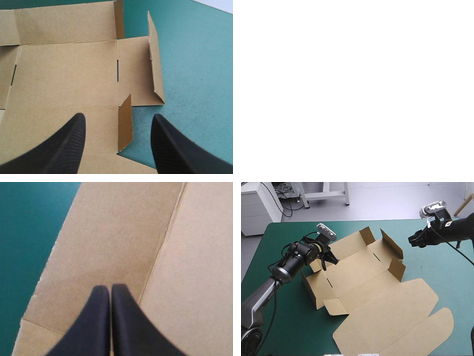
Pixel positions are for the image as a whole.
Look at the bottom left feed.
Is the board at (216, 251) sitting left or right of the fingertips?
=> Right.
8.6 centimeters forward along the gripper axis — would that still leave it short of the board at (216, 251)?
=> Yes.
